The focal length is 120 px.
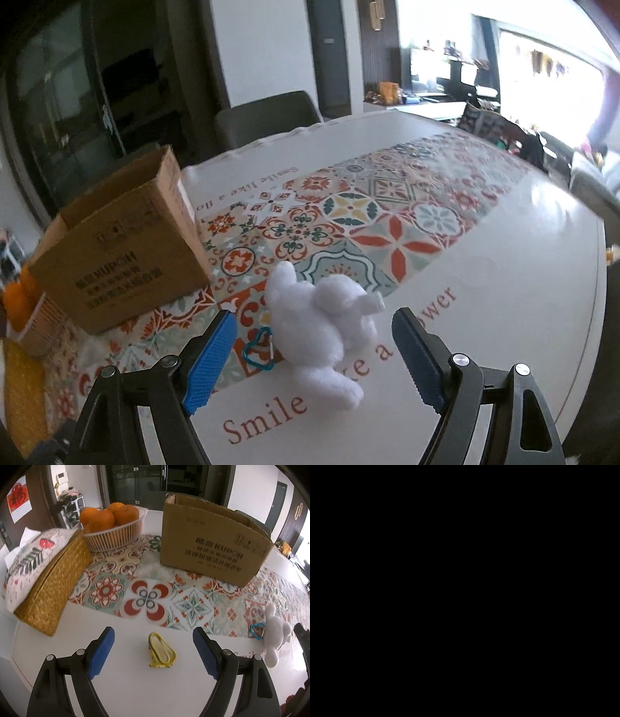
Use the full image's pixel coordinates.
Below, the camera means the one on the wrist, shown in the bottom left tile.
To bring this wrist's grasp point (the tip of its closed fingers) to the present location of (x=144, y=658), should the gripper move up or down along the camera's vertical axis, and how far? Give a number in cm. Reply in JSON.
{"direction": "down", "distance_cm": 6.6}

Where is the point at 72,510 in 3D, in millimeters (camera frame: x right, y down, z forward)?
(-1137, -1195, 1025)

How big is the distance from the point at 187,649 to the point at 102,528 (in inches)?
12.96

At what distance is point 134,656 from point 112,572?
0.650 ft

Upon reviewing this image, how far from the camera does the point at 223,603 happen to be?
0.754ft

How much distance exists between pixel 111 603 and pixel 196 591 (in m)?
0.178

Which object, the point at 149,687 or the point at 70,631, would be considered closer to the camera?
the point at 149,687

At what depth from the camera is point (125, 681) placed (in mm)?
155

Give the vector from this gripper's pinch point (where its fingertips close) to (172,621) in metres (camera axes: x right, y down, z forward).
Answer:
(0.035, 0.011, 0.081)

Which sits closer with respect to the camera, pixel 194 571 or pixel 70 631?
pixel 70 631

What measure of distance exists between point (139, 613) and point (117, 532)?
220mm

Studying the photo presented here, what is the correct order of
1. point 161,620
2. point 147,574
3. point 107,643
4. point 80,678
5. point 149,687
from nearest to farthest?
point 80,678, point 107,643, point 149,687, point 161,620, point 147,574

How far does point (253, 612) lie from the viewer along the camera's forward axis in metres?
0.216

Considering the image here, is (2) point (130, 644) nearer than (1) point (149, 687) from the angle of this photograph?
No

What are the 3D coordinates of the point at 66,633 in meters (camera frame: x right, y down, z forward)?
(-0.183, 0.078, 0.192)

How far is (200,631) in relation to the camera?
97 millimetres

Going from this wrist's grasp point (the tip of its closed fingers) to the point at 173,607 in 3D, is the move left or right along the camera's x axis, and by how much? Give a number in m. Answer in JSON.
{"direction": "right", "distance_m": 0.039}

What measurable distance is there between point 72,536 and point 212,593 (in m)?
0.352

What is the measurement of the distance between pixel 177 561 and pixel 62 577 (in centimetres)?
26.0

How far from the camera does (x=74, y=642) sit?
0.606 ft

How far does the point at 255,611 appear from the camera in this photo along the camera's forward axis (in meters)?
0.218

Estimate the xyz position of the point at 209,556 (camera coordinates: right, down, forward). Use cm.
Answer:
(11.4, -8.3, 21.4)

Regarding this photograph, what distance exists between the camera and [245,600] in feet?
0.768

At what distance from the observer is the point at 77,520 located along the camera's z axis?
1165 mm

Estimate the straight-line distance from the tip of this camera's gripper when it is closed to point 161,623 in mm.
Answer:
82

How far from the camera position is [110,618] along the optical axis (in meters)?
0.214

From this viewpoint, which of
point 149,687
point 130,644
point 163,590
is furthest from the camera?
point 163,590
